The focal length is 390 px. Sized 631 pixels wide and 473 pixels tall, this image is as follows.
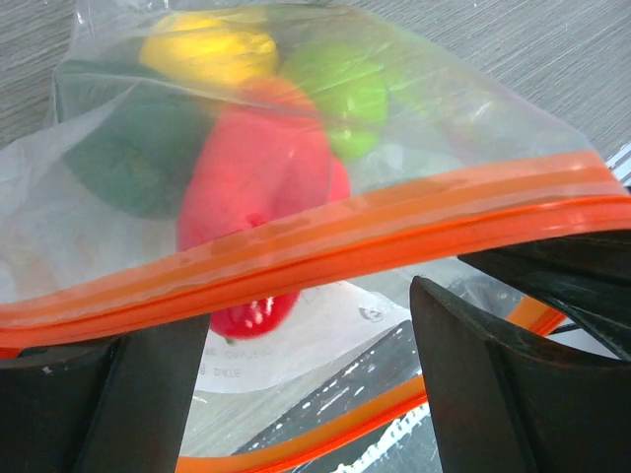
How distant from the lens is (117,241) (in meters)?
0.248

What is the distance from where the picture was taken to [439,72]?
0.327 meters

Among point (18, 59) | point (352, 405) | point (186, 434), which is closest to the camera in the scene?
point (18, 59)

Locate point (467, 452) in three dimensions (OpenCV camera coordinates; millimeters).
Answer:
(37, 52, 93)

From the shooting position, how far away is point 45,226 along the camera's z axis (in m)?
0.239

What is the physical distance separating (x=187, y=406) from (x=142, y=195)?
16.5cm

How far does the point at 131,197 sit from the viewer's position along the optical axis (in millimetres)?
247

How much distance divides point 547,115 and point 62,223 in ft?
1.507

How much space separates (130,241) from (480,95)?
315 millimetres

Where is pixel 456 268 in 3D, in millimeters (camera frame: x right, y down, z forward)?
(150, 32, 409)

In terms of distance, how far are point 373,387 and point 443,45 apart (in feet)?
1.096

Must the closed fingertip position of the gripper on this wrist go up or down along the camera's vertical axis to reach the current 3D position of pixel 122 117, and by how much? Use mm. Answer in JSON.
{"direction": "up", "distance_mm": 93}

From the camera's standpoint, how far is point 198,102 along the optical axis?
9.43 inches

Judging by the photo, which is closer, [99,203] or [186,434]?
[99,203]

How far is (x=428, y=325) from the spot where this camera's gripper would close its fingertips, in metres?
0.047

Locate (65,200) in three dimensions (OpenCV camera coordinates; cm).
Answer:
(-15.8, -2.4, 24.2)

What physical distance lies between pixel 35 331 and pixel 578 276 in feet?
0.367

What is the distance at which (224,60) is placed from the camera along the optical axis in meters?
0.254

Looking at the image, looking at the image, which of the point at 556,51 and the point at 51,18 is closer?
the point at 51,18

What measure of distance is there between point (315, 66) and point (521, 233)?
9.79 inches

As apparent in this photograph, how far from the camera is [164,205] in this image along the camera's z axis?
0.248m

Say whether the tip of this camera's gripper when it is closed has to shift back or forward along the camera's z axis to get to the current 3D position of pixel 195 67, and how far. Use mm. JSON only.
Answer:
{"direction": "forward", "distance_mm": 97}

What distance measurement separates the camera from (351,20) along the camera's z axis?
0.297m

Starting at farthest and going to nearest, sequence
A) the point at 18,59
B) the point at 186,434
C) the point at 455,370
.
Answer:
1. the point at 186,434
2. the point at 18,59
3. the point at 455,370

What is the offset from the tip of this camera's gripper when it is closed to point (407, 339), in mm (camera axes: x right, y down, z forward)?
(98, 89, 254)

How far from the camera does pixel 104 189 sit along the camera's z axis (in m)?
0.245

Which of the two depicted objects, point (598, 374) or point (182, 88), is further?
point (182, 88)
